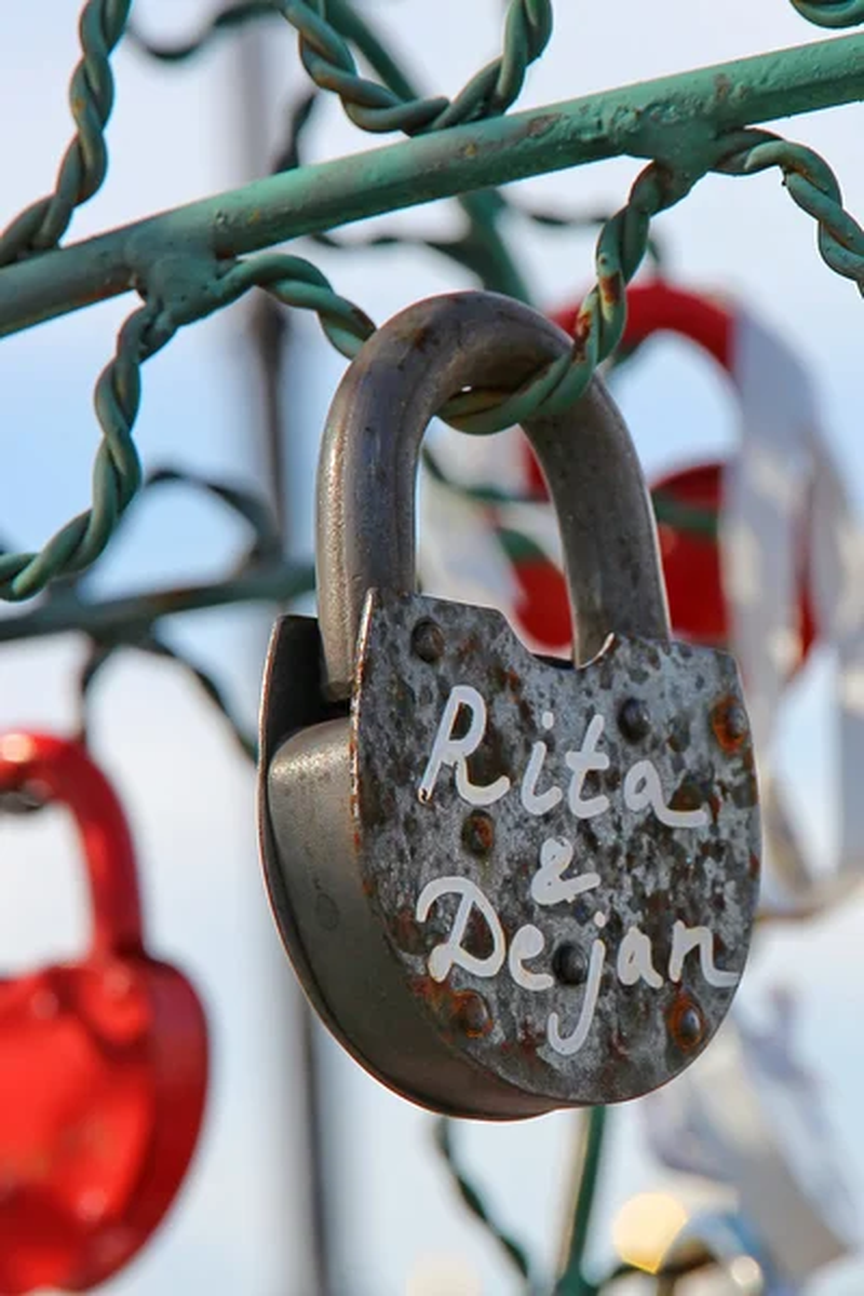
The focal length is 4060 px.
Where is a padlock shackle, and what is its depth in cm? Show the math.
Pixel: (394, 456)
Opposite edges: (333, 405), (657, 556)
Size in the image = sqrt((657 - 333)**2 + (556 - 405)**2) = 357 px
Physical size ~ 4.6 cm
Depth = focal length * physical size / size in the image = 4060 * 4.6 / 357 = 52.3 cm
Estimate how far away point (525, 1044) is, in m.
0.486
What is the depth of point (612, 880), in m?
0.503
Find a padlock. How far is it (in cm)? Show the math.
Pixel: (500, 765)
Opposite edges: (435, 299), (551, 1109)
Size in the image = sqrt((551 - 435)**2 + (1109 - 299)**2) = 818 px
Physical size ~ 10.0 cm
Depth = focal length * physical size / size in the image = 4060 * 10.0 / 818 = 49.6 cm
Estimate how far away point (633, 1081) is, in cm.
50.2
